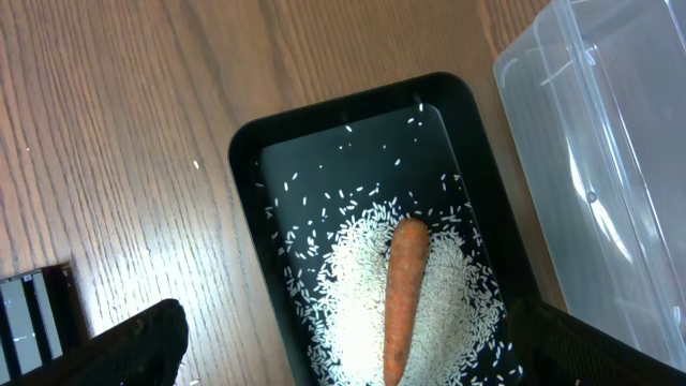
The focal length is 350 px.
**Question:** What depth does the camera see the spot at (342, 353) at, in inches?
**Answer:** Looks like 10.6 in.

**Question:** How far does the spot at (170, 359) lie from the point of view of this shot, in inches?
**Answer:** 3.5 in from the camera.

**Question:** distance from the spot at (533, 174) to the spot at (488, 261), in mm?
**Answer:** The distance is about 83 mm.

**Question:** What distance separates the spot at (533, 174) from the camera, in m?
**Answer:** Around 0.293 m.

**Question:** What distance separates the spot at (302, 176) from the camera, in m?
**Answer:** Roughly 0.279 m from the viewpoint.

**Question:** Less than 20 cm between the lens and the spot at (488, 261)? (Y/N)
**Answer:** N

